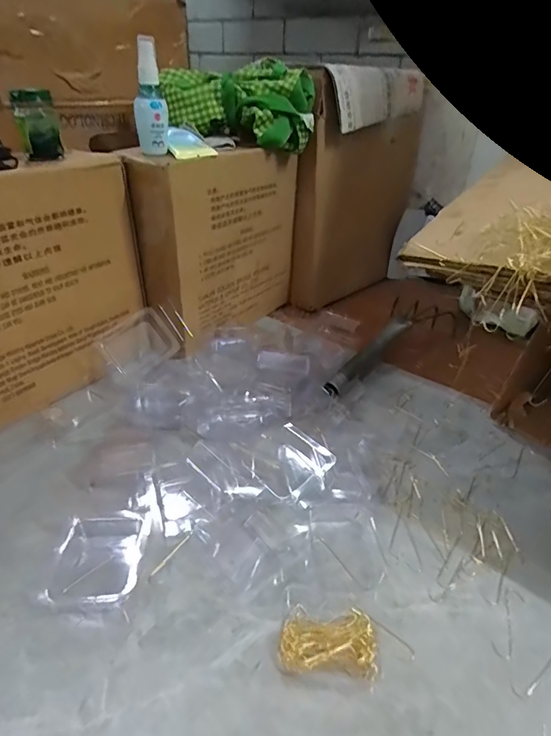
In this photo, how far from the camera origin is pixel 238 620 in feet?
1.173

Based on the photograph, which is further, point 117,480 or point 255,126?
point 255,126

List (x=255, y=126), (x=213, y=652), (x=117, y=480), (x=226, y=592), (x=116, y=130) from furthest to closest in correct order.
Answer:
(x=116, y=130) > (x=255, y=126) > (x=117, y=480) > (x=226, y=592) > (x=213, y=652)

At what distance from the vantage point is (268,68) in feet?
2.123

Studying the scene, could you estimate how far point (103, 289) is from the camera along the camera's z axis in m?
0.593

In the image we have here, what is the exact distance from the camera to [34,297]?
52.2cm

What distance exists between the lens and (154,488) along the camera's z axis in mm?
454

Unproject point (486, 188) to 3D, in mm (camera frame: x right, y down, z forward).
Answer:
(250, -212, 537)

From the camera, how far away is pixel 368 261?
2.981 ft

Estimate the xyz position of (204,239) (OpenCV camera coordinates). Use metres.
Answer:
(-0.097, -0.175, 0.617)

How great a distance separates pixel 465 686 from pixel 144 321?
0.546 metres

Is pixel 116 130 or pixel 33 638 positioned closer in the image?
pixel 33 638

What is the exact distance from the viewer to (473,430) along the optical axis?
0.560 m

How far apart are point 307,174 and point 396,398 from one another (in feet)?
1.294

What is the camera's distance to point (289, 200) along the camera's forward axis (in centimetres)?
75.5

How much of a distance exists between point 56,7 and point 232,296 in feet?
1.512

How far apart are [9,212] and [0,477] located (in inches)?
10.90

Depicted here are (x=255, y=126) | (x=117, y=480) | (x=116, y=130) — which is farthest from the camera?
(x=116, y=130)

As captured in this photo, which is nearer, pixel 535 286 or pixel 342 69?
pixel 535 286

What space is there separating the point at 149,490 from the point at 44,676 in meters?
0.166

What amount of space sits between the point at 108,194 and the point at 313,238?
355mm

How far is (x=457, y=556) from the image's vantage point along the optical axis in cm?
41.5

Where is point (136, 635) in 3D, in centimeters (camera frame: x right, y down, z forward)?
(-10.8, 20.6, 35.0)
